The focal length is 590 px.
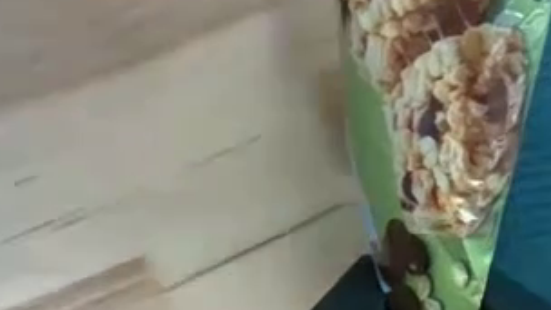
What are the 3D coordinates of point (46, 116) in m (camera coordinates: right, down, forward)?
(-0.036, -0.006, 0.101)

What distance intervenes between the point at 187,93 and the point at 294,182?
25mm

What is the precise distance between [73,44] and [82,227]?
0.03 m

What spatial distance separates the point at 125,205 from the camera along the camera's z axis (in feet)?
0.35

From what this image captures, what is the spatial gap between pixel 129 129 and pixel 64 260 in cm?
2.5

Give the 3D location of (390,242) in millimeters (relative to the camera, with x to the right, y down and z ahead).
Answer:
(17, 12, 82)

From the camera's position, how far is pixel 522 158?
4.77 inches

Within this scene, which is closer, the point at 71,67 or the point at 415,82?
the point at 415,82

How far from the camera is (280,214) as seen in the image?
0.11 m

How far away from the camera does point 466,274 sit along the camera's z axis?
3.03 inches

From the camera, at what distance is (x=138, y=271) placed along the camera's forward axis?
11.1cm

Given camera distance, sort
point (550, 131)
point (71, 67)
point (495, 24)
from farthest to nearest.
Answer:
point (550, 131) > point (71, 67) > point (495, 24)

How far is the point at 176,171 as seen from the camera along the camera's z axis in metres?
0.11

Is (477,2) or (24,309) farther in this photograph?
(24,309)

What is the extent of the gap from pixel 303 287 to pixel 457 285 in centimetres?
4.7

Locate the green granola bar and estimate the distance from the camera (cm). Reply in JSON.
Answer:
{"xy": [430, 129], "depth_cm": 7.7}

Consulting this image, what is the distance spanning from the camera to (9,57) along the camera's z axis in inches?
3.87

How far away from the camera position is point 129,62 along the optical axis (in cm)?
10.2
